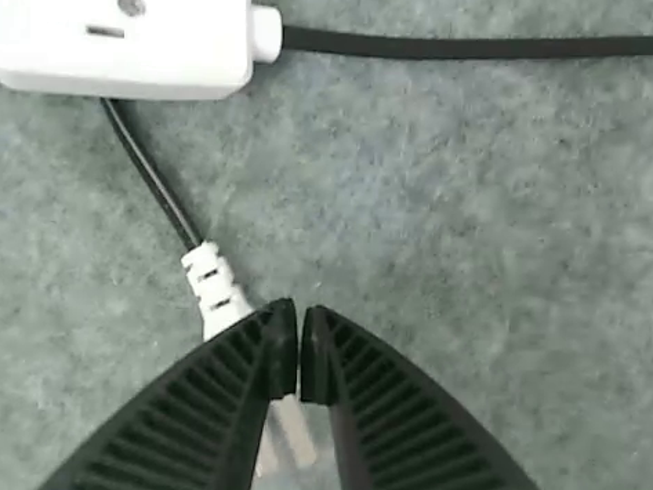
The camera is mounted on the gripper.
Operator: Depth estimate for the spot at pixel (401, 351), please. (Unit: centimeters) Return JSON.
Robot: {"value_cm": 15.8}
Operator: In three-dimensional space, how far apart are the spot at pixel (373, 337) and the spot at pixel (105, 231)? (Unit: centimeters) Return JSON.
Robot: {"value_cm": 6.9}
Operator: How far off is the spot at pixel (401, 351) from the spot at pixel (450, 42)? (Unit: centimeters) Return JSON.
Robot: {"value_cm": 8.0}
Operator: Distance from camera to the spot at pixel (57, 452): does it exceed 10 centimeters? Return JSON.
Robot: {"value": true}
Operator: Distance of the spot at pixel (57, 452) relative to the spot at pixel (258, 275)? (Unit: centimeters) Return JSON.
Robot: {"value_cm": 5.9}
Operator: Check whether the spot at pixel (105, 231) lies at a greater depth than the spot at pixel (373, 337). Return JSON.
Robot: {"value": true}
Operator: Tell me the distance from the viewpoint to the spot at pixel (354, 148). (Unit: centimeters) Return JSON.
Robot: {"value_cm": 15.5}
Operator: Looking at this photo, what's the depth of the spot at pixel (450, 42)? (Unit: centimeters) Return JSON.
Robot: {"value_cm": 15.8}
